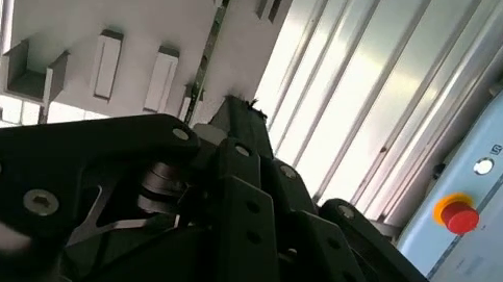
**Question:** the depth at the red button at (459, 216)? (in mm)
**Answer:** Estimated at 364 mm.

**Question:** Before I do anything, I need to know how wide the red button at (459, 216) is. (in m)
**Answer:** I'd estimate 0.031 m.

